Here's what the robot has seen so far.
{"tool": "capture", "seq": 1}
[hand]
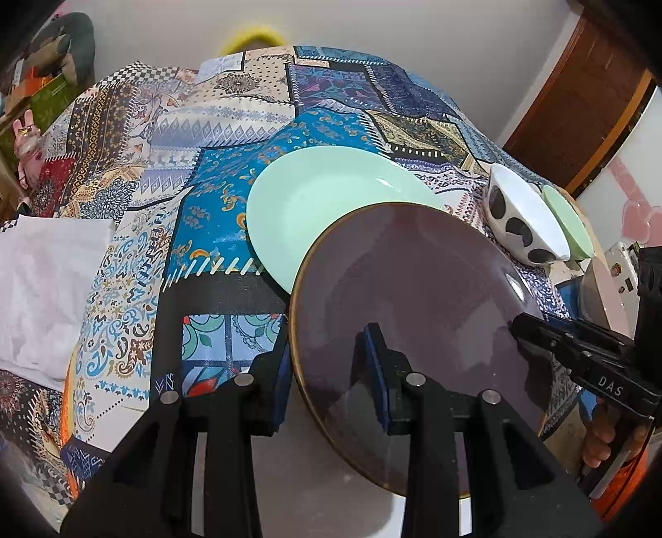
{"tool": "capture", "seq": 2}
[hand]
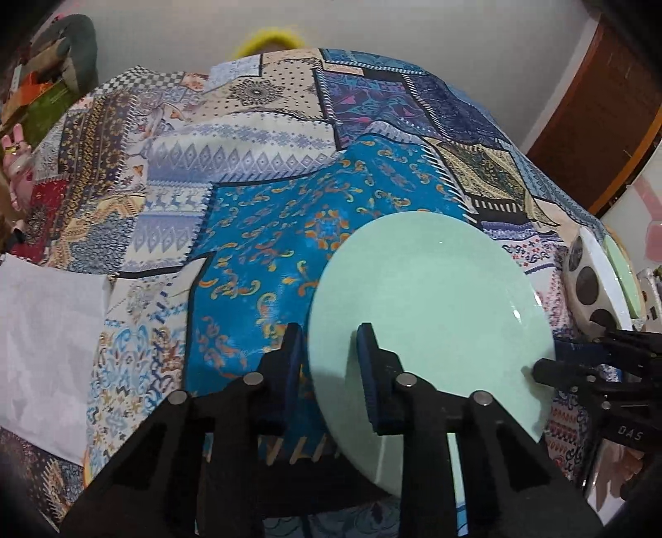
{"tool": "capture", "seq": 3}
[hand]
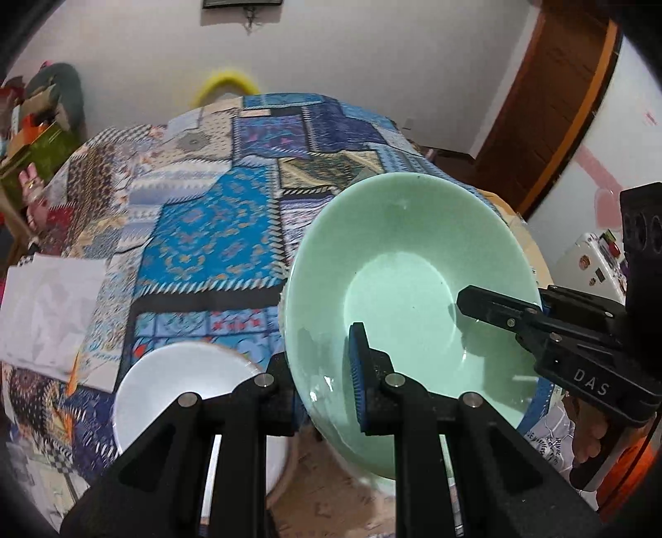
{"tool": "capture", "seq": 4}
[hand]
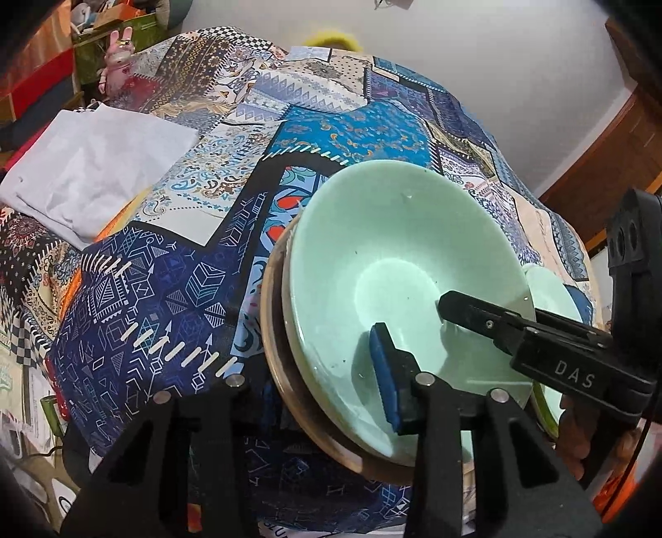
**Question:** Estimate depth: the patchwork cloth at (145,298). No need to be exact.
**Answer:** 11 cm

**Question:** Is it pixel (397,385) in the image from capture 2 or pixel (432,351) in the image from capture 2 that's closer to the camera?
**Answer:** pixel (397,385) in the image from capture 2

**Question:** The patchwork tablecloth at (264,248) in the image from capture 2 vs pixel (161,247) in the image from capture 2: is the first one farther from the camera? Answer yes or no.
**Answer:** no

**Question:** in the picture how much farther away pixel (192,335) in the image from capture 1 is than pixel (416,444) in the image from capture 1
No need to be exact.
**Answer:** 7 cm

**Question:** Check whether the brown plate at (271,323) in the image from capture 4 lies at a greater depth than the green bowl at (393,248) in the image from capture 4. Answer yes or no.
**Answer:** no

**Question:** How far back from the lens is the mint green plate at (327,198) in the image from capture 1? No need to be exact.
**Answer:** 21 cm

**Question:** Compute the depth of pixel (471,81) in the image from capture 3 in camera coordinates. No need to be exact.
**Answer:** 137 cm

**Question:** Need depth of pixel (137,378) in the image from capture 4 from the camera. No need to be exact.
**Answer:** 9 cm

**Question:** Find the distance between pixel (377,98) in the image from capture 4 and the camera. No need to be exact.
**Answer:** 52 cm

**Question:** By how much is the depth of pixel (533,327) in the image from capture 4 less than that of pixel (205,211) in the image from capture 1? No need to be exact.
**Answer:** 10 cm

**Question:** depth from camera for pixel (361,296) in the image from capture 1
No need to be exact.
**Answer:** 14 cm

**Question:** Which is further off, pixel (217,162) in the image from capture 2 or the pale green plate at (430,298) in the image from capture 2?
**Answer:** pixel (217,162) in the image from capture 2

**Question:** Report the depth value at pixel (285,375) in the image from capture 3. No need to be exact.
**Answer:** 8 cm

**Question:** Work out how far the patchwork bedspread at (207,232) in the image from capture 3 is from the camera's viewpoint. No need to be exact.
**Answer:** 32 cm

